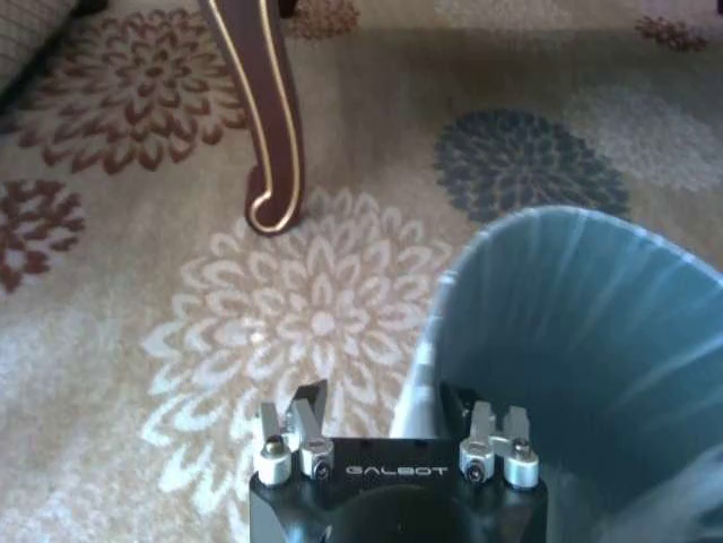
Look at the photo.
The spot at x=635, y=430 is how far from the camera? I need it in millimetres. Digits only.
237
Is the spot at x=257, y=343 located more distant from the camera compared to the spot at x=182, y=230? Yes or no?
no
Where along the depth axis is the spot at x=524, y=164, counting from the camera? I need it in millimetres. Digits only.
750
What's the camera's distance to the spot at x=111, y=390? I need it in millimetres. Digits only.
467
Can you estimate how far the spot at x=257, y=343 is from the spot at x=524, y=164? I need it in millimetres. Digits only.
585
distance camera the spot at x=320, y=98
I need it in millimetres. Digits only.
856
